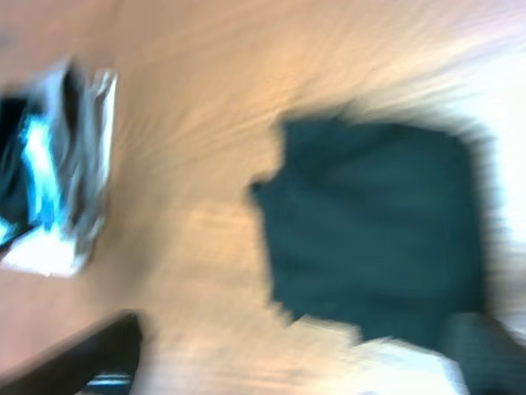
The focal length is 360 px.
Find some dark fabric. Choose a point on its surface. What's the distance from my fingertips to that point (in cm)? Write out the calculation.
Where the fingertips would meet: pixel (297, 329), depth ≈ 9.5 cm
Dark fabric: pixel (369, 204), depth ≈ 28.4 cm
Forward = object depth - fingertip depth = 28.4 - 9.5 = 18.9 cm
Right of the fingertips ≈ 5.6 cm
Down from the fingertips ≈ -3.0 cm
Distance = sqrt(forward^2 + right^2 + down^2) = sqrt(18.9^2 + 5.6^2 + (-3.0)^2) = 19.9 cm
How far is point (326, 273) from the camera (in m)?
0.306
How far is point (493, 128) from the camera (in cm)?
26.5
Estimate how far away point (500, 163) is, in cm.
26.2
